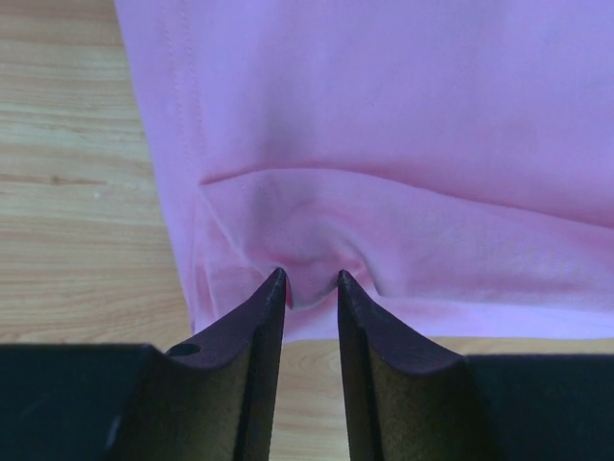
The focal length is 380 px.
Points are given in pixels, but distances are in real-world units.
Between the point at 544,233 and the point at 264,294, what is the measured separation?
120 mm

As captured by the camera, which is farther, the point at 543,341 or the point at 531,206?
the point at 543,341

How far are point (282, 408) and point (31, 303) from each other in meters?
0.13

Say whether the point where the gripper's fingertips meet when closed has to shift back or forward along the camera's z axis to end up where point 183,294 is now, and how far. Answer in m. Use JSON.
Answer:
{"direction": "forward", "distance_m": 0.019}

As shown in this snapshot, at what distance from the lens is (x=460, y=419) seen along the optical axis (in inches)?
1.42

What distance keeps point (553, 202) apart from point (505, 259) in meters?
0.03

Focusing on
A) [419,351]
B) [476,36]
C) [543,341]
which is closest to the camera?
[419,351]

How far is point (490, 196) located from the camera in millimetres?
153

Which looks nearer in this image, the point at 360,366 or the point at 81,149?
the point at 360,366

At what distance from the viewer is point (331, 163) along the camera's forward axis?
14.6 centimetres

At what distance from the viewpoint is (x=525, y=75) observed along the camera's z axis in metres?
0.14

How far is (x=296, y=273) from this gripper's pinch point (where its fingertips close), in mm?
11

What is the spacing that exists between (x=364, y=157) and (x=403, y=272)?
5.1 centimetres

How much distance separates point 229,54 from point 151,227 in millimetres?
75

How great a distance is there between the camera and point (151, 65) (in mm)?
131

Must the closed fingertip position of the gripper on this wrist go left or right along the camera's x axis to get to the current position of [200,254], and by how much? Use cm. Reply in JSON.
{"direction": "left", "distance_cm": 4.7}

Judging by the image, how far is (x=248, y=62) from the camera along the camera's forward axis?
0.13 metres

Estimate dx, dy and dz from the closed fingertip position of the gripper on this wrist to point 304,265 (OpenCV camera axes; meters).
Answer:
(-0.003, -0.007, 0.008)

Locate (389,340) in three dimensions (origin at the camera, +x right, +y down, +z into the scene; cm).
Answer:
(1.7, 2.4, 8.4)

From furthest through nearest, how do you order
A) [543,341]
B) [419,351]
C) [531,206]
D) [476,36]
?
[543,341]
[531,206]
[476,36]
[419,351]

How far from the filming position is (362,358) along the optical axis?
0.08m

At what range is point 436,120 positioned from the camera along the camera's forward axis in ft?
0.46

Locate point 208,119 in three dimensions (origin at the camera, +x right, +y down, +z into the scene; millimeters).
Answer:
(-39, -42, 138)

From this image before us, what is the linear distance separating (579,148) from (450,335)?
97 millimetres

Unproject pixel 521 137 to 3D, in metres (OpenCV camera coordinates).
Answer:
(0.081, -0.037, 0.144)

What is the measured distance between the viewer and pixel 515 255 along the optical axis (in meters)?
0.16

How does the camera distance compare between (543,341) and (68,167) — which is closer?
(68,167)
